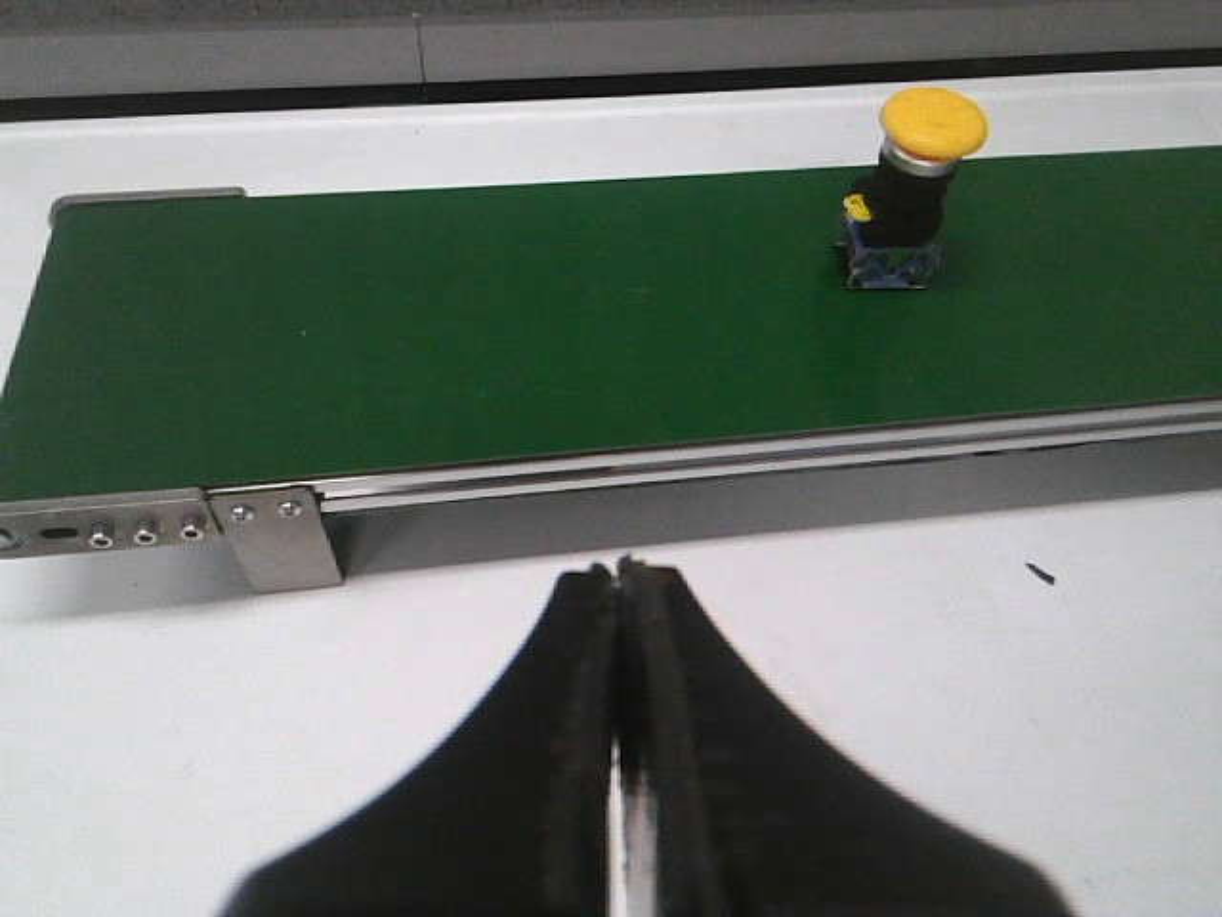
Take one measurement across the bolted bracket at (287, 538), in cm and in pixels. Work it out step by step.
True size ≈ 3.3 cm
Opposite edges: (229, 545), (326, 535)
Apparent size = √((326 - 229)² + (545 - 535)²) = 98 px
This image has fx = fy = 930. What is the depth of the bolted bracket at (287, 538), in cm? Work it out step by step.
Depth = focal length × true size / apparent size = 930 × 3.3 / 98 = 31.3 cm
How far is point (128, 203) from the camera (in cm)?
40.0
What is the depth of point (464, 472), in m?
0.33
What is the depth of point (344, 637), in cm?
36.0
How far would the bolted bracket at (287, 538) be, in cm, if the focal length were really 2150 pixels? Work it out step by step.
Depth = focal length × true size / apparent size = 2150 × 3.3 / 98 = 72.4 cm
